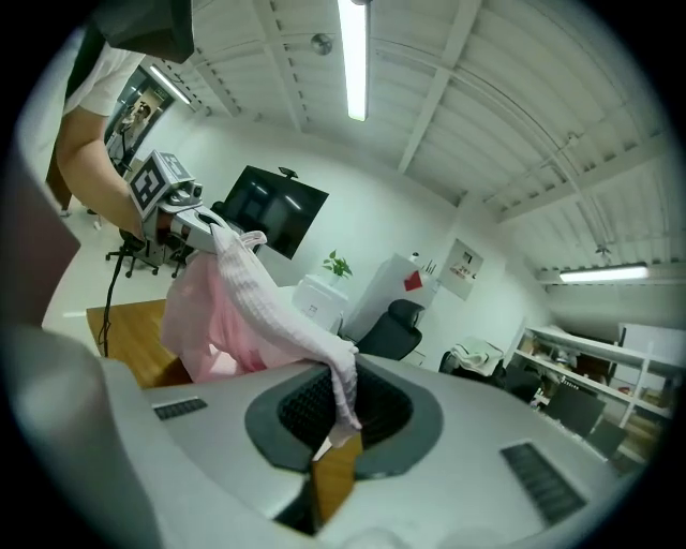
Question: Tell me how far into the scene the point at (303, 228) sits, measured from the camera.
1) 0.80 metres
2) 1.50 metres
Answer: 2

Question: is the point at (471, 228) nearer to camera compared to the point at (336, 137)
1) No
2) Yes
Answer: 2

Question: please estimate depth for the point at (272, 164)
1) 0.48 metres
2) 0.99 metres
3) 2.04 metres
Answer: 3

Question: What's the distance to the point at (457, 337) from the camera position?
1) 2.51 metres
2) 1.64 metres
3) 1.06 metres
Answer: 2

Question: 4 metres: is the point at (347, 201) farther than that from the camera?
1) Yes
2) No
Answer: 2

